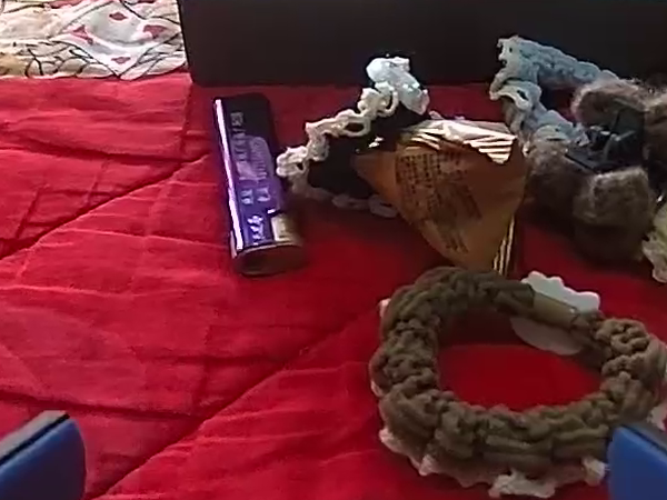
[request] Taking the top-left corner as the origin, which would have the minimum y pixel coordinate, the brown crochet scrunchie or the purple lighter?
[reply] the purple lighter
[request] To push the brown crochet scrunchie closer to the purple lighter, which way in the camera image should the gripper shove it, right or left?
[reply] left
[request] If this image were projected onto a thin screen and watched from in front of the screen, would the purple lighter appear to the left or right of the brown crochet scrunchie?
[reply] left
